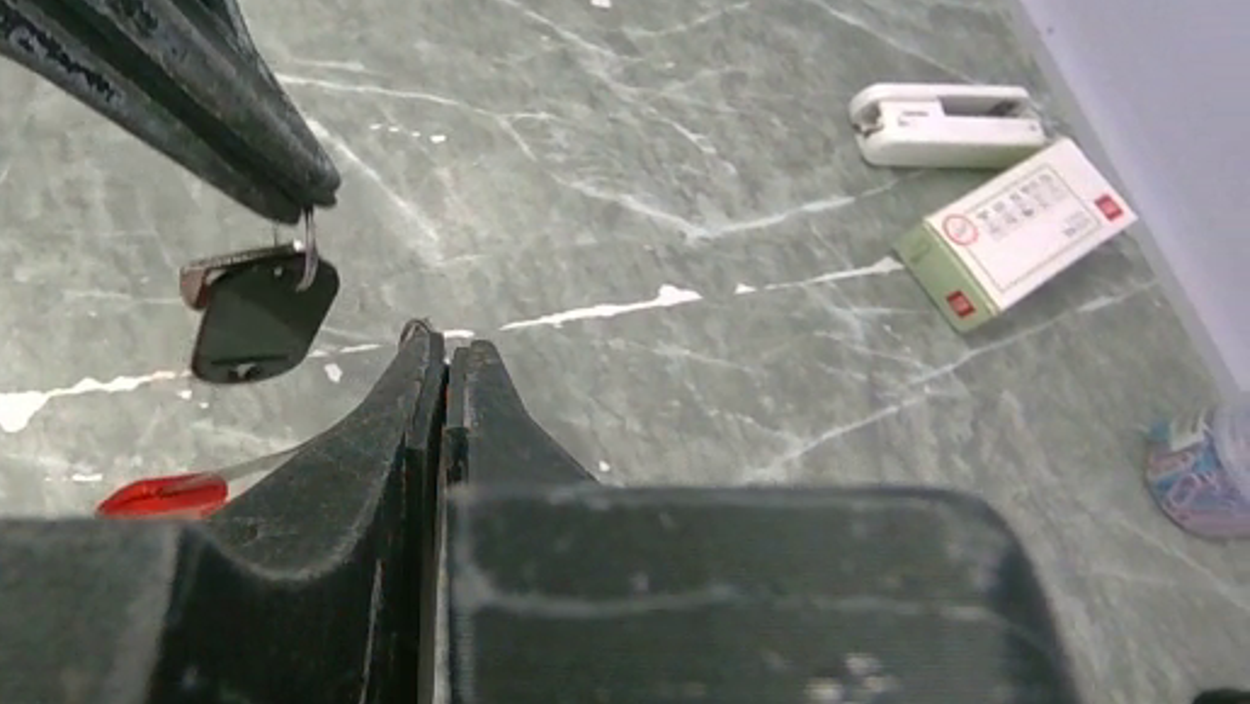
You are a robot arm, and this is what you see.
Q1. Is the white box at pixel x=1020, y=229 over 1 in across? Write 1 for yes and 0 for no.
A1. 1

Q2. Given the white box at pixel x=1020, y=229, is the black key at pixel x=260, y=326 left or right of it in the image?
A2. left

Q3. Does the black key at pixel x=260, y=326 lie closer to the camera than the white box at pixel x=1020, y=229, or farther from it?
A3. closer

